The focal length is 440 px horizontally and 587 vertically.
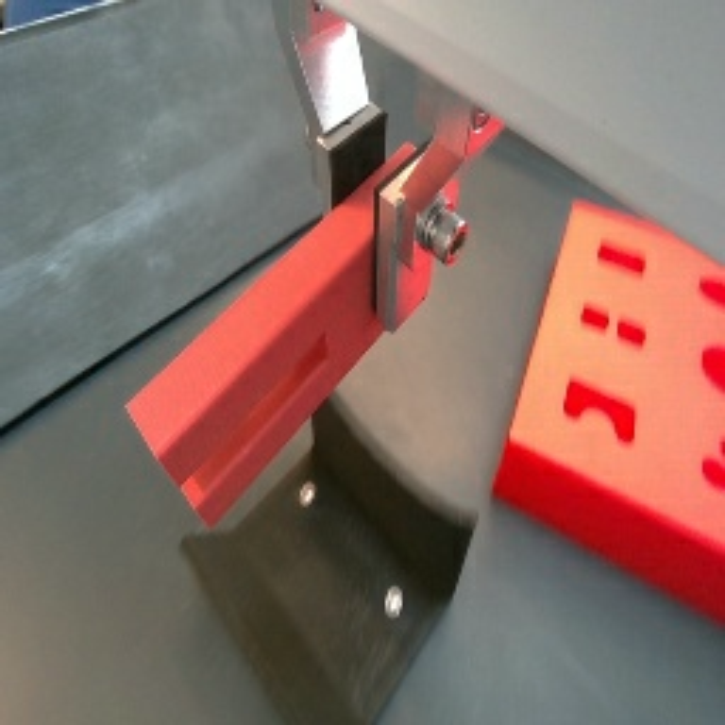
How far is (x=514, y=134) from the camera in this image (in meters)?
0.58

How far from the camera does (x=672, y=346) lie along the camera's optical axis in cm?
30.9

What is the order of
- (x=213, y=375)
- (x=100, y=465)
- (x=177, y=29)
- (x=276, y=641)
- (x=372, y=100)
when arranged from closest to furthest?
(x=213, y=375) → (x=276, y=641) → (x=100, y=465) → (x=177, y=29) → (x=372, y=100)

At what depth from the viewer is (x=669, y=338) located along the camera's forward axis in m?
0.31

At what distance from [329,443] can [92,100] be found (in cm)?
30.4

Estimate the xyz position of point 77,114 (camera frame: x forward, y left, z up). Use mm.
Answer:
(366, 231, 156)

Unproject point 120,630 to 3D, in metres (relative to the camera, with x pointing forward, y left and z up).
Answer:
(0.256, 0.137, -0.118)

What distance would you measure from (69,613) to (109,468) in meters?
0.08

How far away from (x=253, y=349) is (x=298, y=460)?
19.3cm

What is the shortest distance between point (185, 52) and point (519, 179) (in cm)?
37.7

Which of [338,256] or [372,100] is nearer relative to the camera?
[338,256]

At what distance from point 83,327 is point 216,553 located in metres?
0.20

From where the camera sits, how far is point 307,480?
30.1 cm

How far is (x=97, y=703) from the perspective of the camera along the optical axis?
23.6 centimetres

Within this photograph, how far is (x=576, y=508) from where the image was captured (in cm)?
27.0

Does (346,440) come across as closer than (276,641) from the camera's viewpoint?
No

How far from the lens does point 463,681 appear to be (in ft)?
0.80

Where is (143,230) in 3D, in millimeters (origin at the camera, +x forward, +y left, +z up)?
(381, 183, 86)

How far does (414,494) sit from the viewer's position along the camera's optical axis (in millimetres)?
238

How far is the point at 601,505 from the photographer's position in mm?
258

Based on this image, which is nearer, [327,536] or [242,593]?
[242,593]

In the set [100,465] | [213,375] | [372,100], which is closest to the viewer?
[213,375]

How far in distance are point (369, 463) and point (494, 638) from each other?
0.10m
